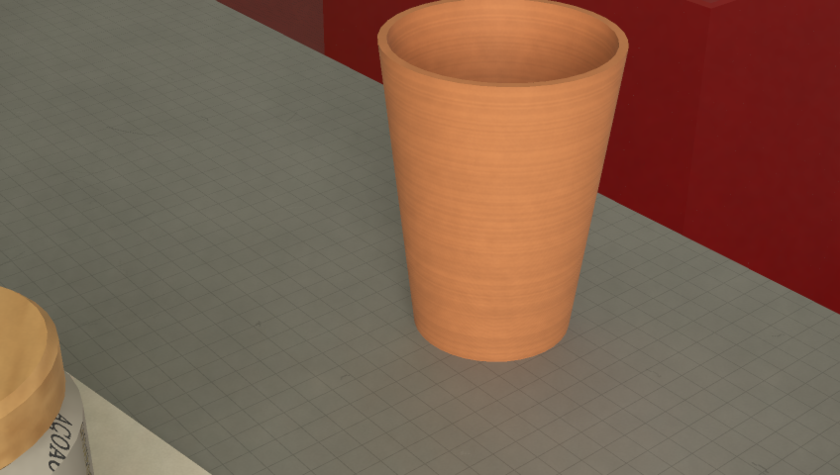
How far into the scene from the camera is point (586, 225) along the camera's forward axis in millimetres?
427

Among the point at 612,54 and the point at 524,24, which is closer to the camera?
the point at 612,54

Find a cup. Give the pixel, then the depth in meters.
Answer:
[497, 163], 0.390 meters

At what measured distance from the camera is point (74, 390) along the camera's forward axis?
0.911ft

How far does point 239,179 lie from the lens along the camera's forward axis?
557mm

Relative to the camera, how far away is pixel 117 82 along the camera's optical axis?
64.9 cm

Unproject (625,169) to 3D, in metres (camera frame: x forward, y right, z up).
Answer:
(1.539, 0.250, 0.082)

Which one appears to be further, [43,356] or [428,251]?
[428,251]

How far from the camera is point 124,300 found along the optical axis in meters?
0.472

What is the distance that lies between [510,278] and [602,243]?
10.3cm

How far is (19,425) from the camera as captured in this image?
24.7 centimetres

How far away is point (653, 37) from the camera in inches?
56.55

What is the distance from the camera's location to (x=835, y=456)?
0.396 metres

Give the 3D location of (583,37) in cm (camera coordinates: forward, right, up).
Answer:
(43.2, 5.6, 6.8)

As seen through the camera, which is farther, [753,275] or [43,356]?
[753,275]

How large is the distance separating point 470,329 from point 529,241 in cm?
4.1

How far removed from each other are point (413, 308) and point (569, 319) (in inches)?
2.19

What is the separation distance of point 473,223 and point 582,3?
1148 millimetres
